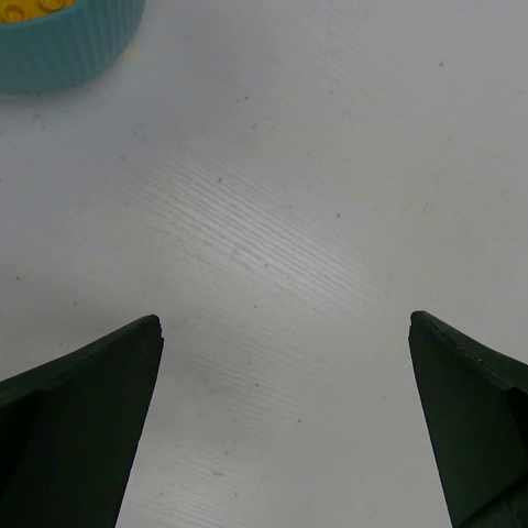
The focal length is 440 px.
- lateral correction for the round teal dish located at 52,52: Left.
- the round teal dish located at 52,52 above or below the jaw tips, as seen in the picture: Above.
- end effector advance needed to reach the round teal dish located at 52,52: 11.2 centimetres.
